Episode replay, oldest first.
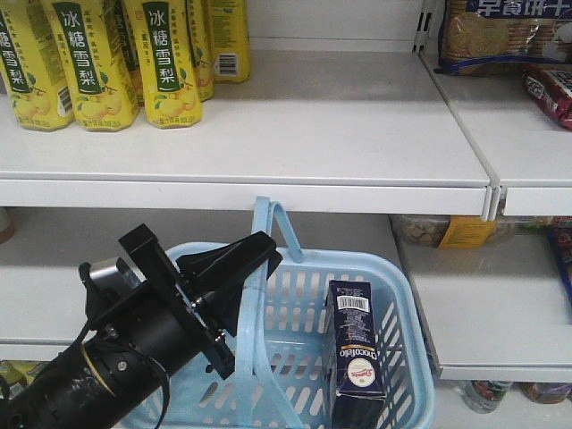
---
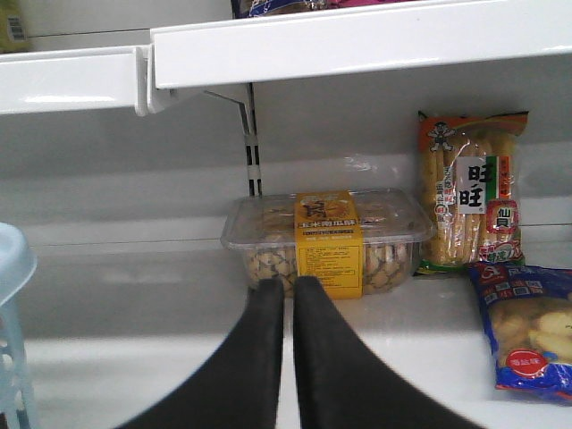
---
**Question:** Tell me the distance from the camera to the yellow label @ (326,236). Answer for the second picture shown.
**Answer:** That's 47.9 cm.

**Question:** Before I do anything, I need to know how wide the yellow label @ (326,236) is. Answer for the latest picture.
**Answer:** Something like 7.2 cm.

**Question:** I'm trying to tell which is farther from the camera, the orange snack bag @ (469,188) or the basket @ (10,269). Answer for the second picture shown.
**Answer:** The orange snack bag.

